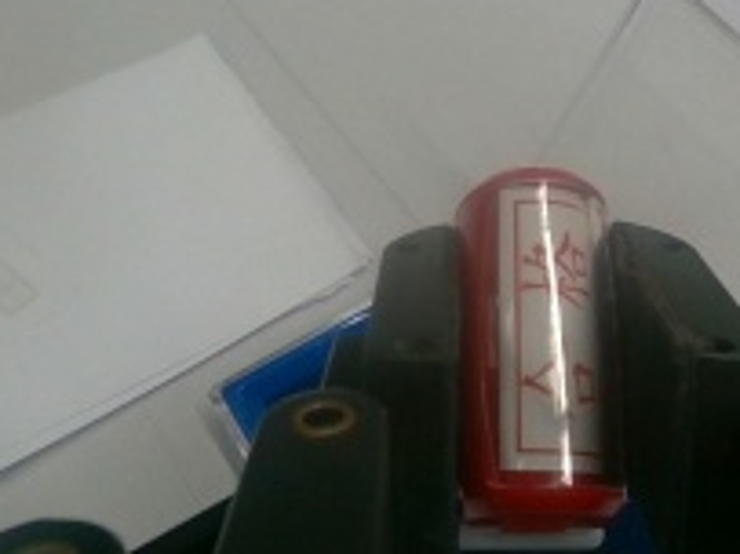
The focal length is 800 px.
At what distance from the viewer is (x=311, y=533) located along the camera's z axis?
5.6cm

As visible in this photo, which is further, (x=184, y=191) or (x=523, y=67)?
(x=523, y=67)

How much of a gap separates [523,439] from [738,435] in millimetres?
22

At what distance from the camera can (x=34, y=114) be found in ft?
0.84

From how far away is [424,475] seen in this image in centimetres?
7.3

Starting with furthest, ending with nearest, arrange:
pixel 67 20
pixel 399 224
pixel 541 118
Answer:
pixel 67 20
pixel 541 118
pixel 399 224

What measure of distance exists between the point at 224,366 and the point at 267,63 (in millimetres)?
110

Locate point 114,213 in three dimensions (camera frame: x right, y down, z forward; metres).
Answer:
(-0.073, -0.019, 0.239)

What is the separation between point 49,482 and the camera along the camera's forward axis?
0.20m

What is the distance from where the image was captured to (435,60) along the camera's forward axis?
0.893 feet

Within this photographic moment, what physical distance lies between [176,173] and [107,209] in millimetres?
22

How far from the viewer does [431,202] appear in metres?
0.24

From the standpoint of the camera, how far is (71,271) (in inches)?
9.01

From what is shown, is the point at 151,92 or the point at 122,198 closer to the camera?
the point at 122,198

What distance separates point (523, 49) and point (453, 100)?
36 mm

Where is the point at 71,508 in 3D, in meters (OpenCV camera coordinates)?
(-0.069, 0.054, 0.198)

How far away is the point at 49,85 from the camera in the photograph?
0.27 m

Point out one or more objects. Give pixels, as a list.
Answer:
- red stamp [530, 340]
